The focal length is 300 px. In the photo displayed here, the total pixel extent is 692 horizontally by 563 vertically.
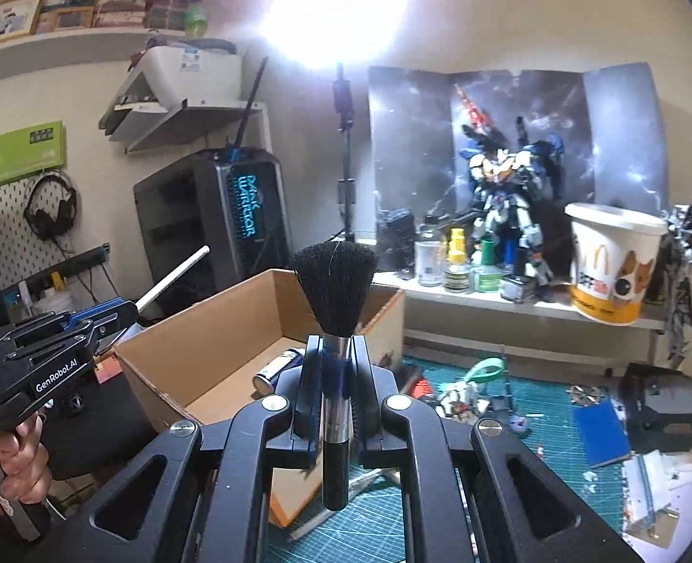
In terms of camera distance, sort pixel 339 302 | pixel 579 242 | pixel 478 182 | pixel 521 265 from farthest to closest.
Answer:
pixel 478 182
pixel 521 265
pixel 579 242
pixel 339 302

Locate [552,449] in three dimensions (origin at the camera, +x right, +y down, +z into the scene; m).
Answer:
(0.275, 0.224, 0.275)

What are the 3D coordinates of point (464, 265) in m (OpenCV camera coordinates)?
(0.181, -0.024, 0.429)

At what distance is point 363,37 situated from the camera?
46.6 centimetres

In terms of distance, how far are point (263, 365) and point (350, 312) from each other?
0.47 metres

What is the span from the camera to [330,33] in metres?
0.44

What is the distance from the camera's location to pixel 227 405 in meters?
0.42

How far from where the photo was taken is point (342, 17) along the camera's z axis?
416mm

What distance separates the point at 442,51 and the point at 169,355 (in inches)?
28.73

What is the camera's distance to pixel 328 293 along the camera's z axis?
9.6 cm

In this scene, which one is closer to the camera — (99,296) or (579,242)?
(579,242)

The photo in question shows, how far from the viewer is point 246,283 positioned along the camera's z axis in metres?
0.51

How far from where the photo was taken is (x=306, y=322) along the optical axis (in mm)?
567

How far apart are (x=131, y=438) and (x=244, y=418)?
0.47 metres

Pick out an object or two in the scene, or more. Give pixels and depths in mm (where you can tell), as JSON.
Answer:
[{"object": "black dusting brush", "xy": [335, 293], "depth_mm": 96}, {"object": "blue-and-white can", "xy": [279, 370]}]

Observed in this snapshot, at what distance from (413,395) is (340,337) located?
1.128 feet

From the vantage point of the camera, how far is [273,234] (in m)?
0.63

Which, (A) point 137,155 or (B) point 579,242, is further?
(A) point 137,155
